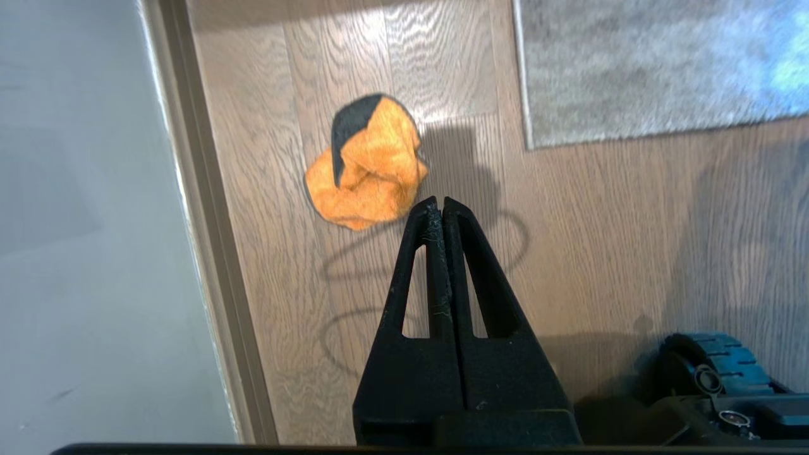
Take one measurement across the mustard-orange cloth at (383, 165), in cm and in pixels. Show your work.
Real size ≈ 15.9 cm
Edge pixels: (326, 219), (418, 133)
Size in pixels = √((418 - 326)² + (219 - 133)²) = 126 px
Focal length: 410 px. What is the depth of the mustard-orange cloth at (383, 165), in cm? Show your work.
Depth = focal length × real size / size in pixels = 410 × 15.9 / 126 = 51.7 cm
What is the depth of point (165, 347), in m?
0.436
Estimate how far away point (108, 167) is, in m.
0.379
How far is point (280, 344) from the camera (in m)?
0.598
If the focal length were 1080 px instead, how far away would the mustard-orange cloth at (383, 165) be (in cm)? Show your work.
Depth = focal length × real size / size in pixels = 1080 × 15.9 / 126 = 136.3 cm
